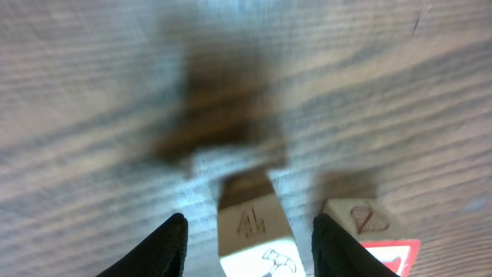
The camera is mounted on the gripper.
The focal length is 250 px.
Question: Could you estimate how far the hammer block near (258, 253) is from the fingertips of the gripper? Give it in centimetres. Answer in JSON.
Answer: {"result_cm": 1.1}

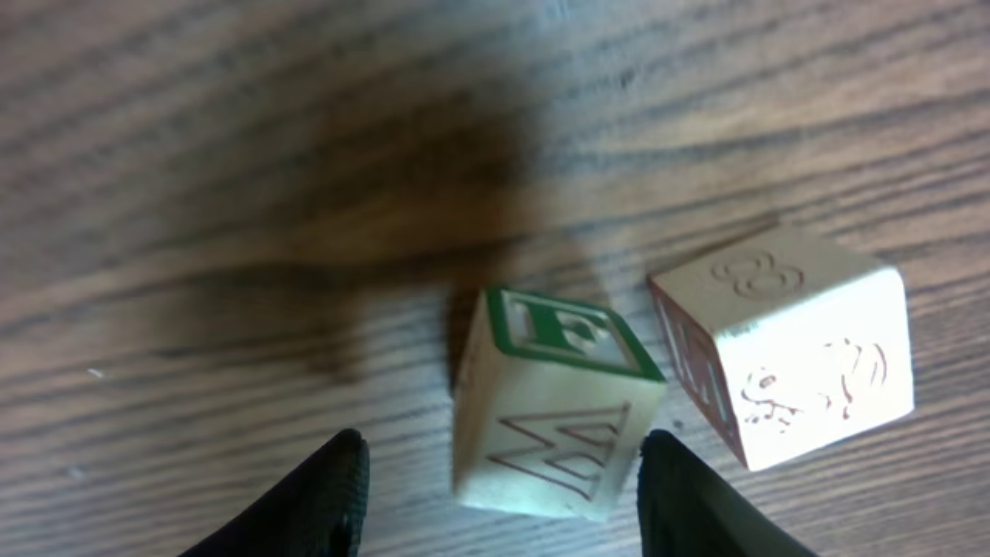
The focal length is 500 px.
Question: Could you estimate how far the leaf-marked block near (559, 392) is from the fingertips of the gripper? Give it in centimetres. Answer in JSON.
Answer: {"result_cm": 2.5}

